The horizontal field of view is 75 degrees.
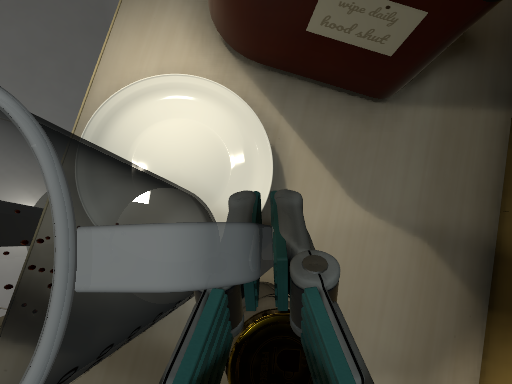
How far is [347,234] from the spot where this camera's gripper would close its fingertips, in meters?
0.260

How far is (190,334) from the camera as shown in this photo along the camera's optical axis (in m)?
0.081

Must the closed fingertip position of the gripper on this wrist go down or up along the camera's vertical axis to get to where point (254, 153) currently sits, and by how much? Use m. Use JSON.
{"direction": "up", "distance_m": 0.059}

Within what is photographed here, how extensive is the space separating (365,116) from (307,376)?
0.294m

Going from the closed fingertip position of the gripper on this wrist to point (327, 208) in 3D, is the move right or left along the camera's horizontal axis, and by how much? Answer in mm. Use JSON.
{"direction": "right", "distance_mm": 77}

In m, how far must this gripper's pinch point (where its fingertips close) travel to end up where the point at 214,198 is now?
0.226

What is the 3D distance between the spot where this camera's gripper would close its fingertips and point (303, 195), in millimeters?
245

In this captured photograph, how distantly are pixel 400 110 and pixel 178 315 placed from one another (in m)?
0.346

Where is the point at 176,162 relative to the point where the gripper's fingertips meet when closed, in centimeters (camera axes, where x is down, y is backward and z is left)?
(-4.8, -22.1, 8.9)

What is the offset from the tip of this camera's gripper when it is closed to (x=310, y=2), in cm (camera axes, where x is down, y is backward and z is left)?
(-17.4, -14.2, -4.1)

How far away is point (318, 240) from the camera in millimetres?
369

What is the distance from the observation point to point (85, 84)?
1.216 m

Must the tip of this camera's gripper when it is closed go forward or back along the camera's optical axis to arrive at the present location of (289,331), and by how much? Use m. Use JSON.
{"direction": "forward", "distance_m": 0.086}

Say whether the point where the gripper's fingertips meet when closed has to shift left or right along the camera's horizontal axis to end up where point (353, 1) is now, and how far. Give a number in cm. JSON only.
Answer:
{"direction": "right", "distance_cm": 7.3}

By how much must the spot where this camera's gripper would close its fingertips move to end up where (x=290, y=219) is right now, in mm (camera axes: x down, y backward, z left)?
(-7, 15, -8)

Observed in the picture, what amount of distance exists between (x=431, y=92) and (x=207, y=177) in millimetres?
296

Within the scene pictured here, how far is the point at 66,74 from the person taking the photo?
1.213 m

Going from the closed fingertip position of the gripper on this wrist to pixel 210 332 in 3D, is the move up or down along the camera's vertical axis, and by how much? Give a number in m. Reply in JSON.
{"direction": "down", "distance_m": 0.019}

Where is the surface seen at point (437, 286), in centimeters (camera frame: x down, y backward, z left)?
(10.7, -37.8, -20.6)

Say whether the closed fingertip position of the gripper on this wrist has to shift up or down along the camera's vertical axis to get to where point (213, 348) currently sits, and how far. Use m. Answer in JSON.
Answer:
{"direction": "down", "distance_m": 0.024}
